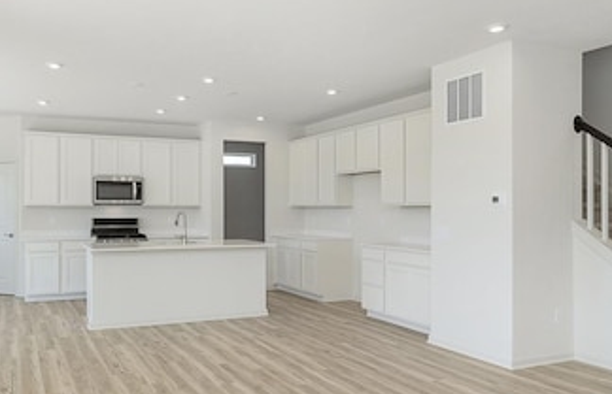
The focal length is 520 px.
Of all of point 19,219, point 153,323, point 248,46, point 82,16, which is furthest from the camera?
point 19,219

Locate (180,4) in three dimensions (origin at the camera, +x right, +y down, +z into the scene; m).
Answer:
(-0.89, -1.33, 3.55)

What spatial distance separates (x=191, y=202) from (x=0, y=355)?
4232 millimetres

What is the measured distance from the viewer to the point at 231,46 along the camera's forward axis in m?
4.55

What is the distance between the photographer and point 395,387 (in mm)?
4003

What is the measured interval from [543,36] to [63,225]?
21.7ft

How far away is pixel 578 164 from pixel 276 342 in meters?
3.21

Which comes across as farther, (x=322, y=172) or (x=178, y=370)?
(x=322, y=172)

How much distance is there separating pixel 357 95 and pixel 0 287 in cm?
595

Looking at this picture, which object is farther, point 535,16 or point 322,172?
point 322,172

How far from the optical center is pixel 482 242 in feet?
16.1

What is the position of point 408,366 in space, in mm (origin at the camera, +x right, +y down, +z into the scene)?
(839, 1455, 4578)

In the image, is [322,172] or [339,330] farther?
[322,172]

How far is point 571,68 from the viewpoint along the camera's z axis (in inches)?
199

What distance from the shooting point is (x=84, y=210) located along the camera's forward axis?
774cm

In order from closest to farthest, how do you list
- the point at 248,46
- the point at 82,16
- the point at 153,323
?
the point at 82,16, the point at 248,46, the point at 153,323

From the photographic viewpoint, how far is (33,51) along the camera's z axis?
4.42 metres

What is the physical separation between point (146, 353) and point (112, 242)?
8.52 feet

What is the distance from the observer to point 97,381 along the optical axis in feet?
12.3

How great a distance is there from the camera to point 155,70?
5.21 m

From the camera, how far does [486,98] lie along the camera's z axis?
489cm

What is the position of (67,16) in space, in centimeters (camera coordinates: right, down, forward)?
(-176, -133, 362)

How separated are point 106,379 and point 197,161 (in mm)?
4893
